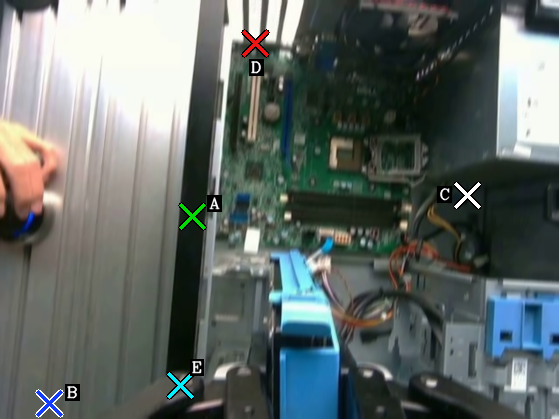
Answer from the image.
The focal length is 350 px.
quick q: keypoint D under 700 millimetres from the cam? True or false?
True
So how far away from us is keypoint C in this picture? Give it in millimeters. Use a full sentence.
In this image, the depth of keypoint C is roughly 452 millimetres.
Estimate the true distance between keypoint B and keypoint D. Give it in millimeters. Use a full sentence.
distance from keypoint B to keypoint D is roughly 498 millimetres
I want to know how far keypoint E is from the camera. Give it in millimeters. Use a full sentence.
The range from the camera to keypoint E is 100 millimetres.
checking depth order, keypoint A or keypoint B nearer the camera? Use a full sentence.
In the depth comparison of keypoint A and keypoint B, the closer one is keypoint A.
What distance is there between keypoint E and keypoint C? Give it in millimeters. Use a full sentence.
The Euclidean distance from keypoint E to keypoint C measures 453 millimetres.
